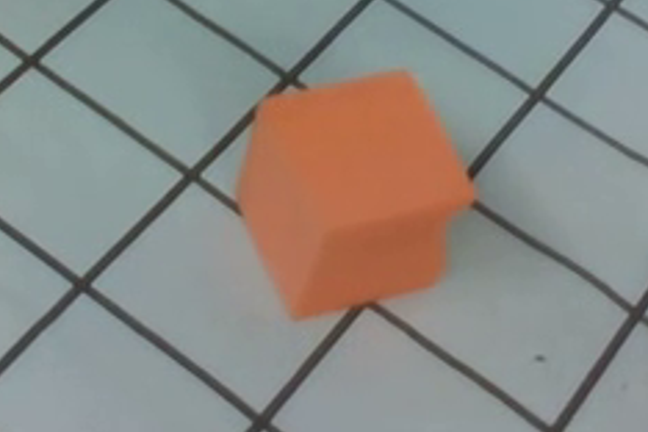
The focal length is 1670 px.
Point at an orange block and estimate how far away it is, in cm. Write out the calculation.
Position in the image: (350, 184)
Opposite edges: (243, 219), (460, 162)
Apparent size = √((460 - 243)² + (219 - 162)²) = 224 px
Physical size ≈ 5.0 cm
Depth = focal length · physical size / apparent size = 1670 · 5.0 / 224 = 37.3 cm
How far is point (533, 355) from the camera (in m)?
0.366
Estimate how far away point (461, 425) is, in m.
0.352
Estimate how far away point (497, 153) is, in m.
0.401
